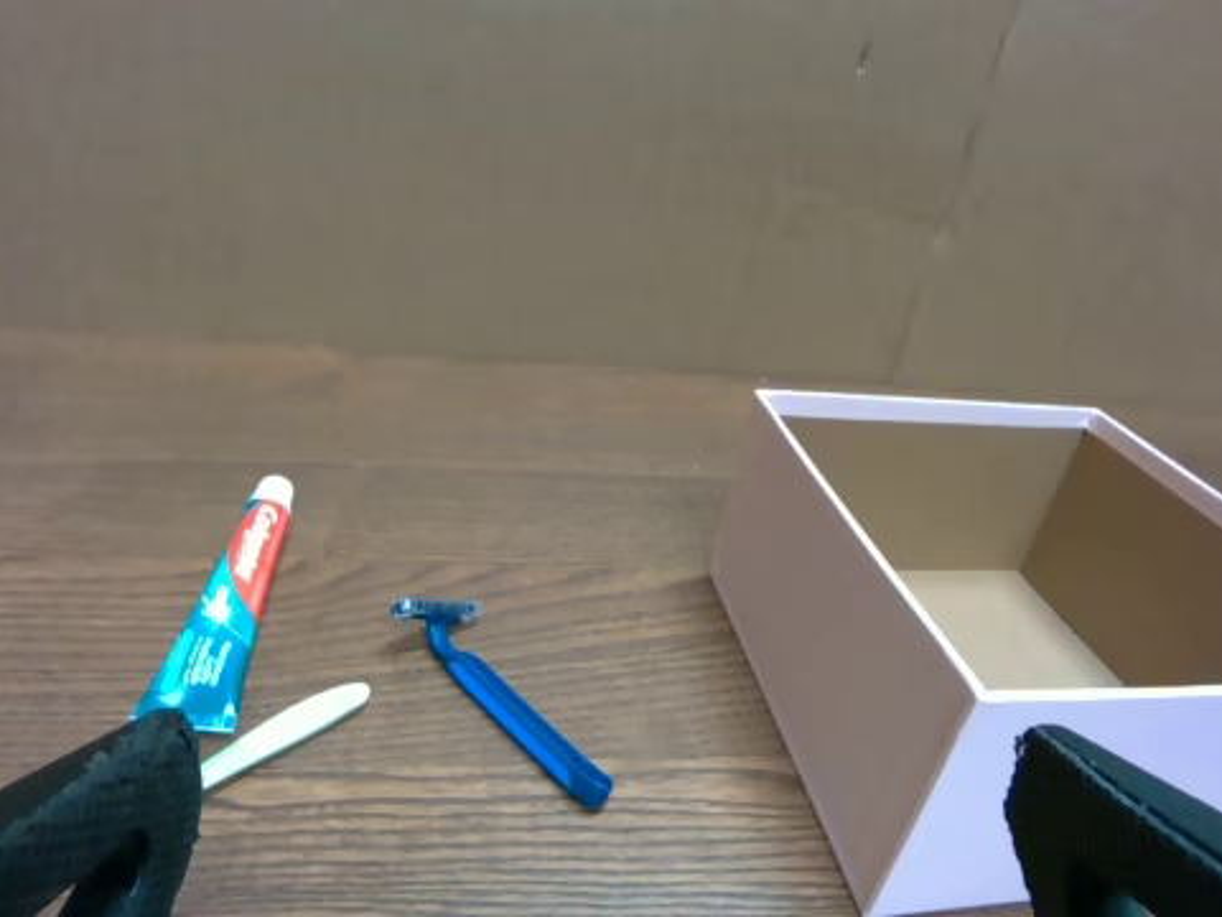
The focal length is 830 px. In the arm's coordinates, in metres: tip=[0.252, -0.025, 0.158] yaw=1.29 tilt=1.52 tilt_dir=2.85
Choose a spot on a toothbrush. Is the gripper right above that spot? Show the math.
Toothbrush: at (291, 729)
Spot straight below the gripper: below the image
Error right in the image ~ -0.089 m
Error up in the image ~ 0.141 m
Image right, in the arm's axes = (cos(yaw), sin(yaw)) = (cos(1.29), sin(1.29)) = (0.277, 0.961)
Image up, in the arm's axes = (-sin(yaw), cos(yaw)) = (-0.961, 0.277)
Move = error right * image right + error up * image up = -0.089 * (0.277, 0.961) + 0.141 * (-0.961, 0.277) = (-0.160, -0.046) m
Target = tip + move = (0.252, -0.025) + (-0.160, -0.046) = (0.092, -0.071) m
Length of the move = sqrt((-0.160)**2 + (-0.046)**2) = 0.166 m
Lined up (within 0.02 m)? 0.166 >= 0.02, so no
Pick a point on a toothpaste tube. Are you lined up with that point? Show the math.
Toothpaste tube: at (230, 625)
Spot straight below the gripper: below the image
Error right in the image ~ -0.125 m
Error up in the image ~ 0.180 m
Image right, in the arm's axes = (cos(yaw), sin(yaw)) = (cos(1.29), sin(1.29)) = (0.277, 0.961)
Image up, in the arm's axes = (-sin(yaw), cos(yaw)) = (-0.961, 0.277)
Move = error right * image right + error up * image up = -0.125 * (0.277, 0.961) + 0.180 * (-0.961, 0.277) = (-0.208, -0.070) m
Target = tip + move = (0.252, -0.025) + (-0.208, -0.070) = (0.044, -0.095) m
Length of the move = sqrt((-0.208)**2 + (-0.070)**2) = 0.219 m
Lined up (within 0.02 m)? 0.219 >= 0.02, so no
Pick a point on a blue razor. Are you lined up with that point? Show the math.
Blue razor: at (507, 701)
Spot straight below the gripper: below the image
Error right in the image ~ -0.014 m
Error up in the image ~ 0.165 m
Image right, in the arm's axes = (cos(yaw), sin(yaw)) = (cos(1.29), sin(1.29)) = (0.277, 0.961)
Image up, in the arm's axes = (-sin(yaw), cos(yaw)) = (-0.961, 0.277)
Move = error right * image right + error up * image up = -0.014 * (0.277, 0.961) + 0.165 * (-0.961, 0.277) = (-0.162, 0.032) m
Target = tip + move = (0.252, -0.025) + (-0.162, 0.032) = (0.090, 0.007) m
Length of the move = sqrt((-0.162)**2 + 0.032**2) = 0.165 m
Lined up (within 0.02 m)? 0.165 >= 0.02, so no
